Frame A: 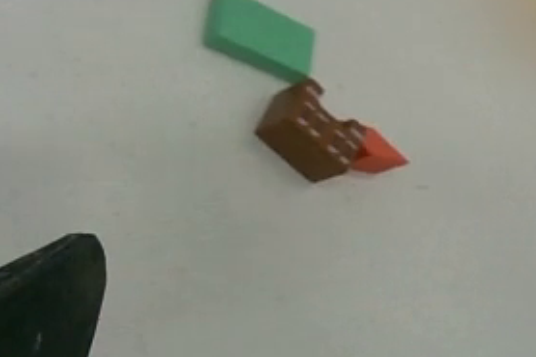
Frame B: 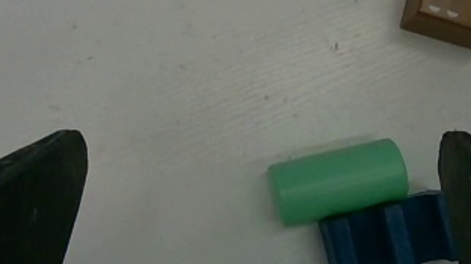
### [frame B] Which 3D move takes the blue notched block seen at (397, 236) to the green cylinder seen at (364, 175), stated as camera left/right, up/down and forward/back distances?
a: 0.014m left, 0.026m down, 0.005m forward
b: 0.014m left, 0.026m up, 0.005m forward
b

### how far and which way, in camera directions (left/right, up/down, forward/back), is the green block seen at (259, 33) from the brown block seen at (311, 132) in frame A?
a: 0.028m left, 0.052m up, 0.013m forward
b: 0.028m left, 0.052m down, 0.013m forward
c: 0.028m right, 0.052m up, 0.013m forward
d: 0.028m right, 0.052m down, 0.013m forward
a

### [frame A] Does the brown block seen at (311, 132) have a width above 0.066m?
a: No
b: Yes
a

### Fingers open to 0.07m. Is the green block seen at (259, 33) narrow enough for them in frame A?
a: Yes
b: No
a

